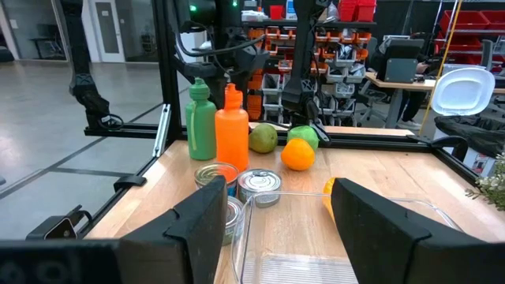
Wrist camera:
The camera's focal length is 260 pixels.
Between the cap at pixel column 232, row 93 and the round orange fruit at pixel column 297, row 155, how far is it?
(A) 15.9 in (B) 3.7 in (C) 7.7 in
C
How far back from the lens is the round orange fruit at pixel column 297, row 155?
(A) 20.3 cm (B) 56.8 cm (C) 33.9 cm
B
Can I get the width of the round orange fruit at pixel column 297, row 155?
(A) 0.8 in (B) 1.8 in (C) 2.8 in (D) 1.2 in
C
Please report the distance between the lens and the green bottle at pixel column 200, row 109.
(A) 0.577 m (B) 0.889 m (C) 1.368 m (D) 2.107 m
A
